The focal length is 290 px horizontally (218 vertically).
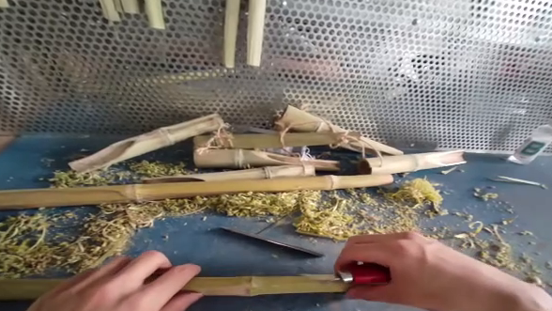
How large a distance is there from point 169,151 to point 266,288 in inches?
14.33

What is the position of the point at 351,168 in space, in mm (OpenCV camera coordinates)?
(132, 30, 515)

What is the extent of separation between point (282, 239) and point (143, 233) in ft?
0.524

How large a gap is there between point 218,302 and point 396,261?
0.561 feet

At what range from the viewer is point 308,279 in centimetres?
25.6

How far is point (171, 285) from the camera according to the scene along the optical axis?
0.214 metres

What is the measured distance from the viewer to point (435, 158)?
0.516m

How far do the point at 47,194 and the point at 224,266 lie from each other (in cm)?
22.9

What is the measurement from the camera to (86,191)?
359 millimetres

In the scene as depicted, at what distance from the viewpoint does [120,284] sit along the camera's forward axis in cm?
19.5

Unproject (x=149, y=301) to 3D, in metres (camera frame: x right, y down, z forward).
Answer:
(-0.091, 0.135, 0.190)

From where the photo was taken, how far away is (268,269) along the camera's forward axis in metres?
0.293

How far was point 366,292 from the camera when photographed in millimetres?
241

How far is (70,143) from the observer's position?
52.7 cm

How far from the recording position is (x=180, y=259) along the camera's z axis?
0.300 metres

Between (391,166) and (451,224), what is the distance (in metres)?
0.156

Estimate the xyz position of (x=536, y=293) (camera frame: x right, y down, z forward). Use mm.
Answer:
(200, 136, 183)

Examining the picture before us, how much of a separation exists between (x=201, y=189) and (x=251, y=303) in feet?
0.671
